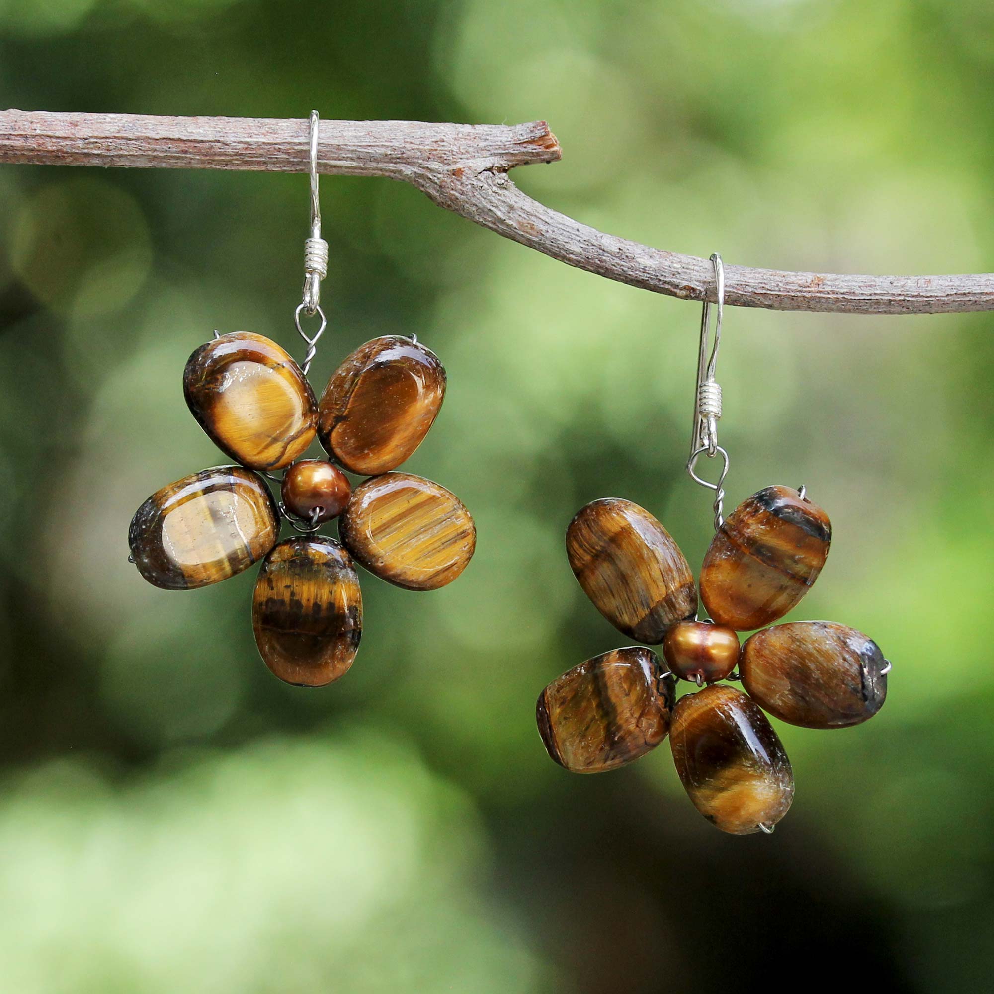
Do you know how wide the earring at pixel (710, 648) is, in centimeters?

2.8 cm

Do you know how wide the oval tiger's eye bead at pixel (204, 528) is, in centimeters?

0.9 cm

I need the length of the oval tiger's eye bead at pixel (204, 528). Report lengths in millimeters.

13 mm

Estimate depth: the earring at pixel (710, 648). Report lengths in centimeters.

13.9 cm

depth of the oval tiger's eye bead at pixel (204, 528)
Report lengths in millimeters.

137 mm

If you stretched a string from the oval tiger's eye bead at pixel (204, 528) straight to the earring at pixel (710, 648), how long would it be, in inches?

1.8 in

